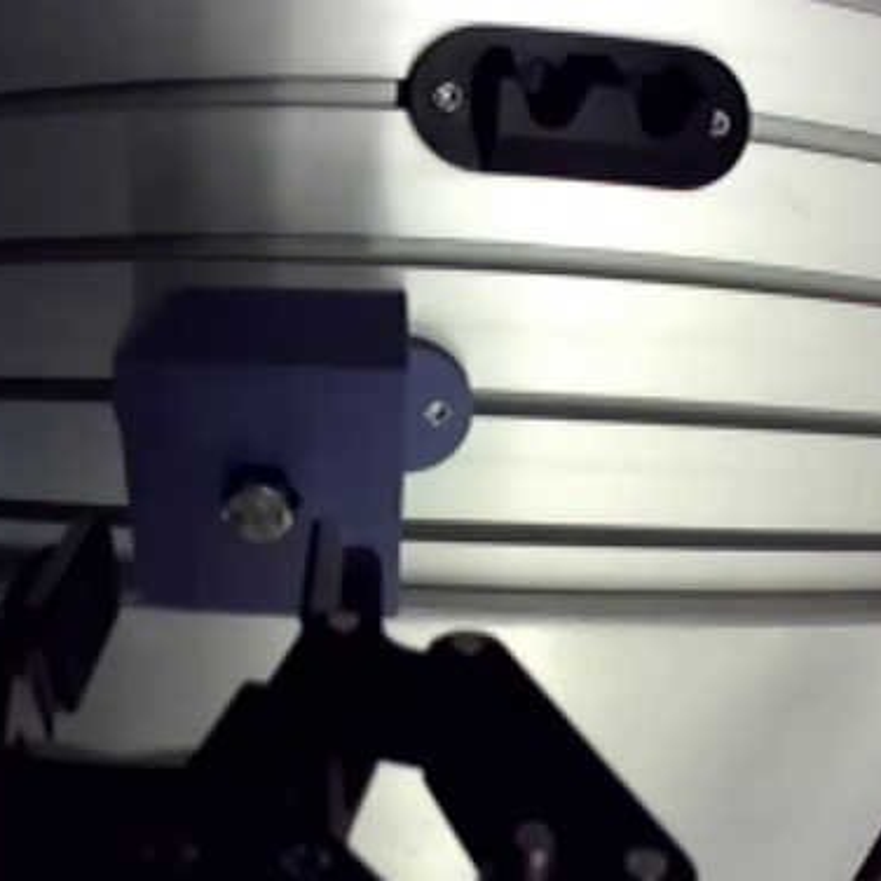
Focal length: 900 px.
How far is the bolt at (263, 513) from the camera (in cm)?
23.8
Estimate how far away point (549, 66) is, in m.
0.234
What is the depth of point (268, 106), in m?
0.256
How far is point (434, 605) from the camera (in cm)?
32.8
